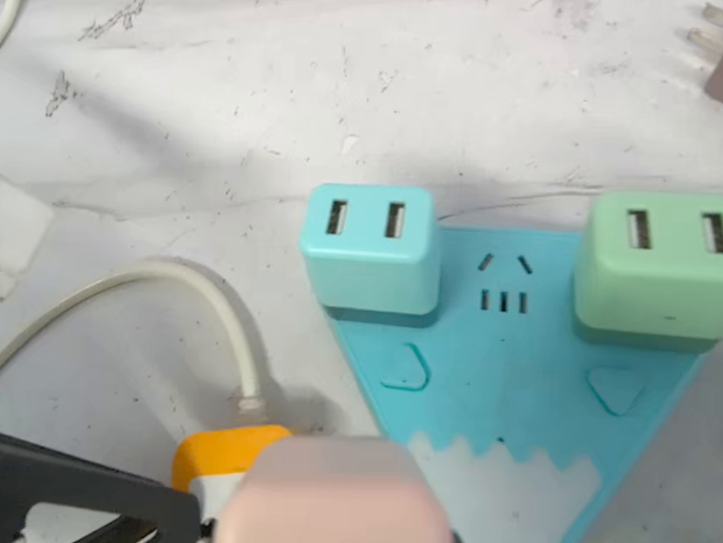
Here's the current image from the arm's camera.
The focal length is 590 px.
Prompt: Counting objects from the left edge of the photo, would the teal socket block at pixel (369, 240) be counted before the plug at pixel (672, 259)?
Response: yes

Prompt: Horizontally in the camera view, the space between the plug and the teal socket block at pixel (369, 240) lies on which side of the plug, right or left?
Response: left

